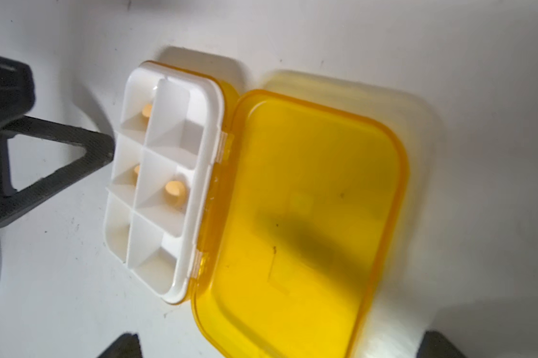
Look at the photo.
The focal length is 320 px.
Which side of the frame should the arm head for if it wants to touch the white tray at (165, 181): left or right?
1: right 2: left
2

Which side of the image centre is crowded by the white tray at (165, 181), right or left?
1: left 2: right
1

